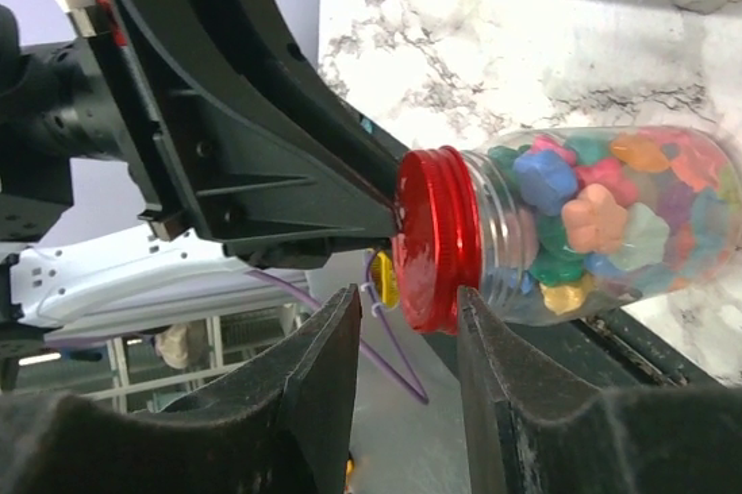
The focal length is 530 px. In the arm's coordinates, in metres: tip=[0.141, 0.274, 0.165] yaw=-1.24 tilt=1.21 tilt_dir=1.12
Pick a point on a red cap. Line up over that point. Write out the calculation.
Red cap: at (438, 243)
Spot straight below the gripper: (576, 273)
Gap right in the picture ≈ -0.007 m
Gap up in the picture ≈ 0.014 m
Picture right, in the arm's axes = (cos(yaw), sin(yaw)) = (cos(-1.24), sin(-1.24)) = (0.325, -0.946)
Picture up, in the arm's axes = (-sin(yaw), cos(yaw)) = (0.946, 0.325)
Move = gap right × picture right + gap up × picture up = -0.007 × (0.325, -0.946) + 0.014 × (0.946, 0.325) = (0.011, 0.011) m
Target = tip + move = (0.141, 0.274) + (0.011, 0.011) = (0.152, 0.285) m
Distance to move = √(0.011² + 0.011²) = 0.016 m
Lined up to begin with (within 0.02 m)? 0.016 < 0.02, so yes
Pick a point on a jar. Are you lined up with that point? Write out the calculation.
Jar: at (569, 223)
Spot straight below the gripper: (576, 273)
Gap right in the picture ≈ 0.000 m
Gap up in the picture ≈ 0.017 m
Picture right, in the arm's axes = (cos(yaw), sin(yaw)) = (cos(-1.24), sin(-1.24)) = (0.325, -0.946)
Picture up, in the arm's axes = (-sin(yaw), cos(yaw)) = (0.946, 0.325)
Move = gap right × picture right + gap up × picture up = 0.000 × (0.325, -0.946) + 0.017 × (0.946, 0.325) = (0.016, 0.006) m
Target = tip + move = (0.141, 0.274) + (0.016, 0.006) = (0.157, 0.280) m
Distance to move = √(0.016² + 0.006²) = 0.017 m
Lined up (within 0.02 m)? 0.017 < 0.02, so yes
